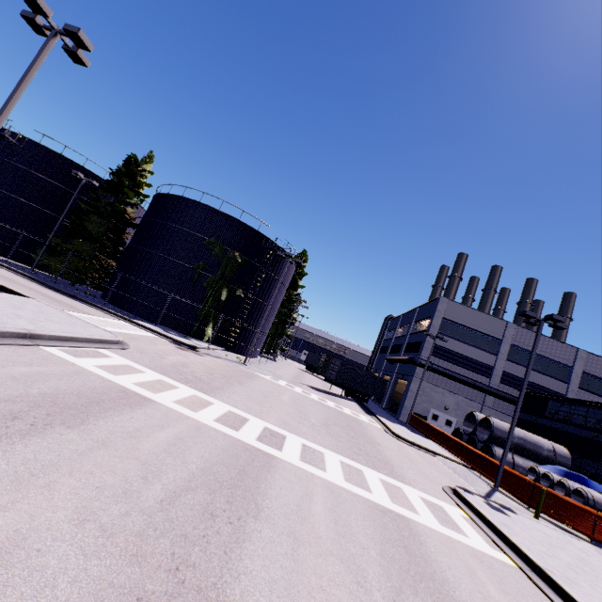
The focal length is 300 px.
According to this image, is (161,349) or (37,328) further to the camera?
(161,349)

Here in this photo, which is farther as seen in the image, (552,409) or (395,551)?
(552,409)

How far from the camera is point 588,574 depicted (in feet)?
27.7

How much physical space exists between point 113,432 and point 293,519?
3.90 m

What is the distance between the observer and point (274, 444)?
361 inches

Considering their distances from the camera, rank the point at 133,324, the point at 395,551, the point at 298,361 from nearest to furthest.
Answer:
1. the point at 395,551
2. the point at 133,324
3. the point at 298,361

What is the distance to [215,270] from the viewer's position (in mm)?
28734

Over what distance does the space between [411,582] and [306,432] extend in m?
7.22

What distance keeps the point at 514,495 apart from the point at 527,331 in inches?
995

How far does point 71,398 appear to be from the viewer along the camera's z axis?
6664mm

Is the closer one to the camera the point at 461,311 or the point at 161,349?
the point at 161,349

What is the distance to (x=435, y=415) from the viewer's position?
3362 cm

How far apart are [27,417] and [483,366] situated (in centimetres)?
3904

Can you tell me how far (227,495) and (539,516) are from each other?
15425 millimetres

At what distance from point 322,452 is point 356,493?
7.83 ft

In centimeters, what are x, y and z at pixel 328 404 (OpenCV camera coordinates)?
(211, 791, 2291)

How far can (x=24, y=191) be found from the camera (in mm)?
31062

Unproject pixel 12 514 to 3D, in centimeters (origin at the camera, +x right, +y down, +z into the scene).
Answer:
(-322, 238, 337)

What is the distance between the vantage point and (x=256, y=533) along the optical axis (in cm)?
474

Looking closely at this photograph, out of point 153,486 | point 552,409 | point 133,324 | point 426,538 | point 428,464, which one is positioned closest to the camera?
point 153,486

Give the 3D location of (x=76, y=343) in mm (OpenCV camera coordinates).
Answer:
(-8053, 1536, 10805)

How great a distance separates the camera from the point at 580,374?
1319 inches

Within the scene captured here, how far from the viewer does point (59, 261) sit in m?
28.6
